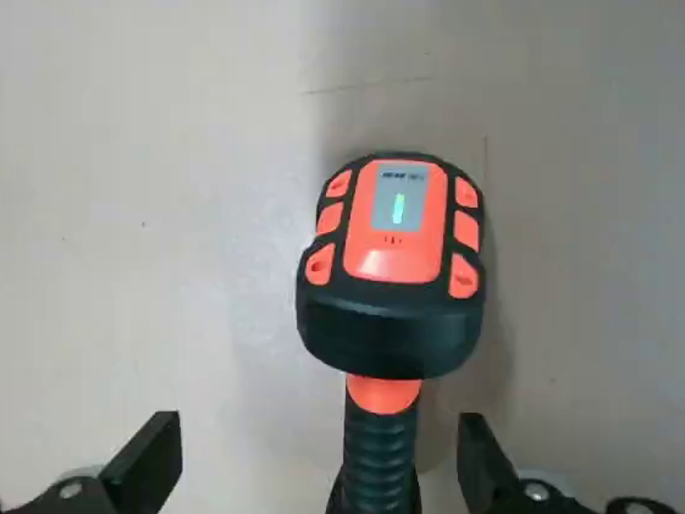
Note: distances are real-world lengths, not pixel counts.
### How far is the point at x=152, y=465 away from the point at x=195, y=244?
roughly 15.6 centimetres

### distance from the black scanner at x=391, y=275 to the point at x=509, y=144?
I'd say 10.5 centimetres.

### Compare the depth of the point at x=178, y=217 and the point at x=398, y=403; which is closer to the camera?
The point at x=398, y=403 is the nearer one.

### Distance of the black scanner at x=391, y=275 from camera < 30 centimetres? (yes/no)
Yes

